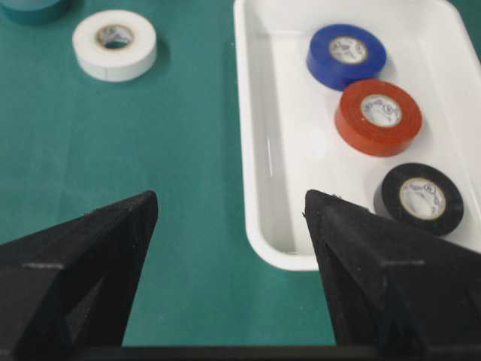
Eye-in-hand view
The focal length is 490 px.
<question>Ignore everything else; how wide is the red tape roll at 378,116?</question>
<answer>Approx. 70 mm</answer>
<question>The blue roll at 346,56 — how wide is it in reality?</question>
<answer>Approx. 74 mm</answer>
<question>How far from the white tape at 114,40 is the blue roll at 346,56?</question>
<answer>Approx. 219 mm</answer>
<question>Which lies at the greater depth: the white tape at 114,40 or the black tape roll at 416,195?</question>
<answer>The white tape</answer>
